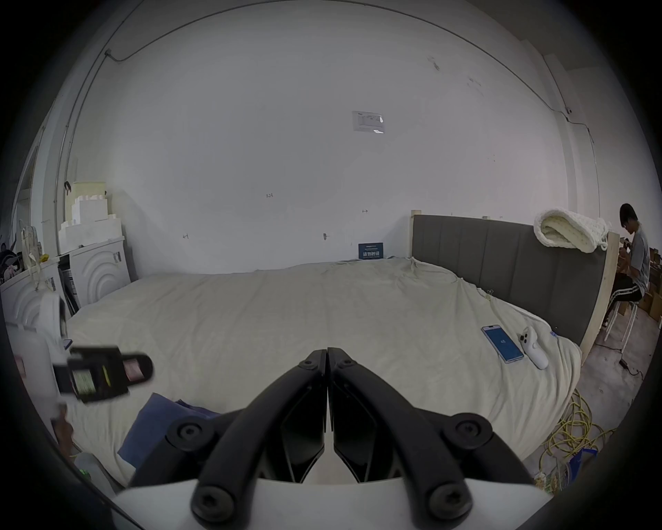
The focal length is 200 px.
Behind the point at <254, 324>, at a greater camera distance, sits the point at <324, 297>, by 18.5 cm.
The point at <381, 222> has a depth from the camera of 128.0 cm.
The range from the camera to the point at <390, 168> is 119.4 cm.
